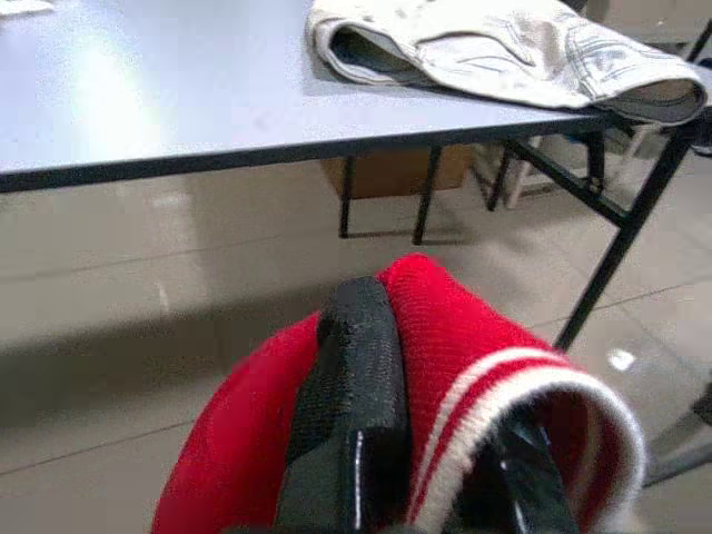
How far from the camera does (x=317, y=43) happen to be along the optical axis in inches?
18.30

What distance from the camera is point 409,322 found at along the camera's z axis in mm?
73

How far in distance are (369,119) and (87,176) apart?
0.740 feet

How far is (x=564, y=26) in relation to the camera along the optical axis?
21.70 inches

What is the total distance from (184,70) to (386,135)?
234 millimetres

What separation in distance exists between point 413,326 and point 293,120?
0.35 meters

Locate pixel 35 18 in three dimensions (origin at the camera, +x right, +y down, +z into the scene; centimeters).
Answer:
(-40.4, -31.1, 56.9)

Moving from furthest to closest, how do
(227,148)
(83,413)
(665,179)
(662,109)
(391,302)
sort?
(83,413) > (665,179) > (662,109) > (227,148) > (391,302)

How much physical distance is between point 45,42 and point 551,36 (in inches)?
22.76

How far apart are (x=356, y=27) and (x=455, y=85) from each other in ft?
0.37

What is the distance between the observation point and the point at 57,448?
87.5 centimetres

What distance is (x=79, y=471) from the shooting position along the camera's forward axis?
2.783 ft

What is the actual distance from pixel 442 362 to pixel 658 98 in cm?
51.0

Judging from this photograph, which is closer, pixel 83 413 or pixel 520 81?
pixel 520 81

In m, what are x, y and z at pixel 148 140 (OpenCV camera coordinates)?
(-0.156, -0.094, 0.338)

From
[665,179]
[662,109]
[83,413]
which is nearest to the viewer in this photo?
[662,109]

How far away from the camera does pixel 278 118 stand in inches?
15.21

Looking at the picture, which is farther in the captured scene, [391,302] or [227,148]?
[227,148]

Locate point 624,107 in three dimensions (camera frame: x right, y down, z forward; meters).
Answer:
(0.267, -0.161, 0.457)

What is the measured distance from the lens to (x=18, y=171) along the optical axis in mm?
291

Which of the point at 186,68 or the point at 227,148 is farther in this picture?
the point at 186,68

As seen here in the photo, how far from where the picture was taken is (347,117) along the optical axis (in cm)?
40.0

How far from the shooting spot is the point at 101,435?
0.90 m
